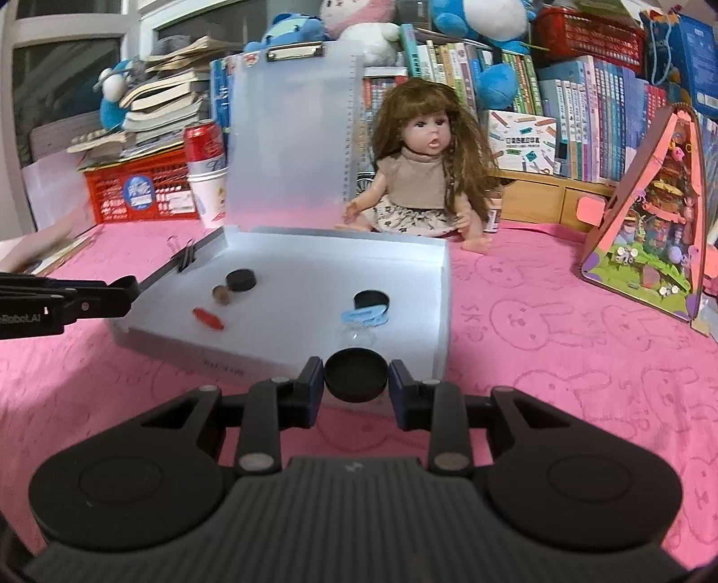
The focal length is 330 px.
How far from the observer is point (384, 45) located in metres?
0.471

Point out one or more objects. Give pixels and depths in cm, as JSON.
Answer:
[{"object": "blue clip", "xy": [365, 316], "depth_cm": 28.9}]

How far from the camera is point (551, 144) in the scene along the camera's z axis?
443mm

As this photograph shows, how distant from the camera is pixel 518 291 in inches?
13.43

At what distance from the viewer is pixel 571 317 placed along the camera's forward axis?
0.294 meters

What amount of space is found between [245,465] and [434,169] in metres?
0.444

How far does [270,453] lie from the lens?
0.194ft

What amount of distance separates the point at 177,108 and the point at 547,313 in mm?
653

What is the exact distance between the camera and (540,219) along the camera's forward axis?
19.43 inches

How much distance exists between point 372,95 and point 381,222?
215mm

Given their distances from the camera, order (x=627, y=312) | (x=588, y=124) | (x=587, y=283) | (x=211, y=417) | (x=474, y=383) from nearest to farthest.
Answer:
1. (x=211, y=417)
2. (x=474, y=383)
3. (x=627, y=312)
4. (x=587, y=283)
5. (x=588, y=124)

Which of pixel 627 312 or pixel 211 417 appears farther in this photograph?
pixel 627 312

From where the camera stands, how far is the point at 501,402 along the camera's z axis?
7.9 cm

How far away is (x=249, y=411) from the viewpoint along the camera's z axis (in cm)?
7.5

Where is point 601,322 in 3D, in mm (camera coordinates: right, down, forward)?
(259, 38, 282)

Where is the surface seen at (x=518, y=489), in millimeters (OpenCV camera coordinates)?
(28, 35, 45)

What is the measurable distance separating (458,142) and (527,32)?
34.5cm

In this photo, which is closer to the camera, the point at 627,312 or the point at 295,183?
the point at 627,312
